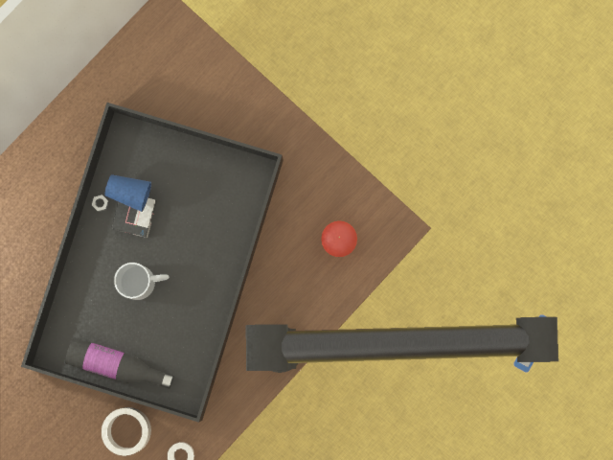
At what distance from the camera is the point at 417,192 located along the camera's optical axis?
3.576m

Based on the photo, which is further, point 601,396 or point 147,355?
point 601,396

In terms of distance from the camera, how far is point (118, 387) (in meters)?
2.801

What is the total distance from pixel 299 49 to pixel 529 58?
0.649 m

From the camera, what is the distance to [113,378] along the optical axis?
9.064ft

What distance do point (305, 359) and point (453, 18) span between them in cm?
158.9

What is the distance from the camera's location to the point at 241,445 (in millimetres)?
3516

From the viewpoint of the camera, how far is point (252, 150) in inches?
110.38

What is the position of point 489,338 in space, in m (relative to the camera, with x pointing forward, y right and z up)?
(2.364, 0.339, -0.201)

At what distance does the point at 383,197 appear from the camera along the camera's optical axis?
2.834 metres

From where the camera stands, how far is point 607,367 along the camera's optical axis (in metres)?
3.517

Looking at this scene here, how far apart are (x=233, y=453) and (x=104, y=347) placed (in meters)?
0.857

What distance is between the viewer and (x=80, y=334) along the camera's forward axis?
2.814m

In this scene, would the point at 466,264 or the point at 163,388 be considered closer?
the point at 163,388

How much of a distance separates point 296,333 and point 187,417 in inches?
19.41

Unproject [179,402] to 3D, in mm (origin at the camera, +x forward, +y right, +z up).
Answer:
(2795, -277, -377)
